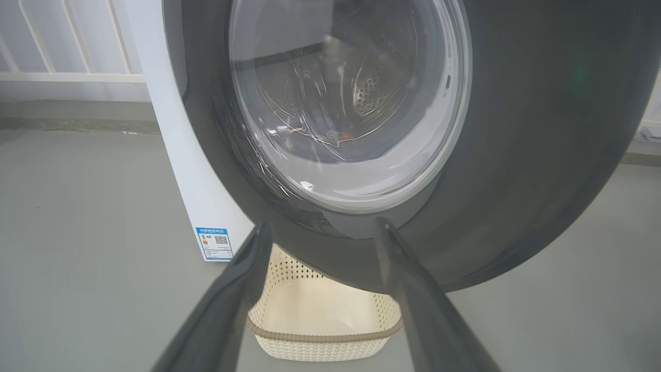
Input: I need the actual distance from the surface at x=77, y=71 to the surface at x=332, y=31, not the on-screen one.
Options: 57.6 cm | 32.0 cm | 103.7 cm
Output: 103.7 cm
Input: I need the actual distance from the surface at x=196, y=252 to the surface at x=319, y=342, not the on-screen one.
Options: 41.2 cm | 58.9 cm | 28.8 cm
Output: 41.2 cm
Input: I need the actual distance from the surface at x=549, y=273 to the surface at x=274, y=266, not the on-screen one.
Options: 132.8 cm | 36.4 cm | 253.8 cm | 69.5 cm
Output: 69.5 cm
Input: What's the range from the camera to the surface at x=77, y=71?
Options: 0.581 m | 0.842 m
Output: 0.842 m
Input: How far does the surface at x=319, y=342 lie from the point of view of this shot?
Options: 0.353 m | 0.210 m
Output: 0.353 m
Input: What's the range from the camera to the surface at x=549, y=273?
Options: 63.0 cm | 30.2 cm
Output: 63.0 cm
